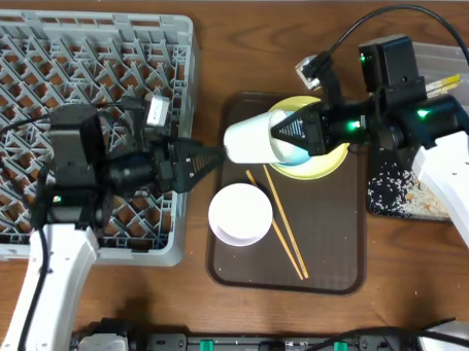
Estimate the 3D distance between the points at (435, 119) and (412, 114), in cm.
2.4
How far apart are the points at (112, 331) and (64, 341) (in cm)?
22.0
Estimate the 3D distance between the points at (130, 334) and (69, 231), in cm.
25.9
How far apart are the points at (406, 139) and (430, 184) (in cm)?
5.6
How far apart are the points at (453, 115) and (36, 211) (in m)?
0.476
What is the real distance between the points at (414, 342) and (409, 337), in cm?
1.6
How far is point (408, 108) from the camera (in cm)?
52.7
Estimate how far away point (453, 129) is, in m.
0.504
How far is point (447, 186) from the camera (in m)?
0.485
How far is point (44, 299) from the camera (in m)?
0.465
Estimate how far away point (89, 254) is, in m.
0.531
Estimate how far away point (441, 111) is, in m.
0.517
